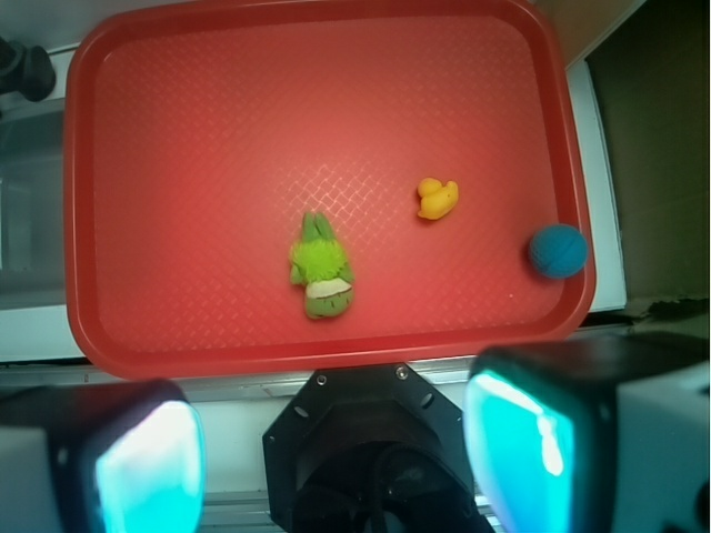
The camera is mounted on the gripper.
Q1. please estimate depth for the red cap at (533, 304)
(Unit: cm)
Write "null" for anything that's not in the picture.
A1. null

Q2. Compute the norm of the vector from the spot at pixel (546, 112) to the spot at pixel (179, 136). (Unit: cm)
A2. 30.8 centimetres

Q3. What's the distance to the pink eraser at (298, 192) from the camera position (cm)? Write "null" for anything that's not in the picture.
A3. null

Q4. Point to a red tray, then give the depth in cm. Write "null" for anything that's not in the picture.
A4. (334, 111), 29.9 centimetres

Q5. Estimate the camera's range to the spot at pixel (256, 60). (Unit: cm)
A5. 30.0 centimetres

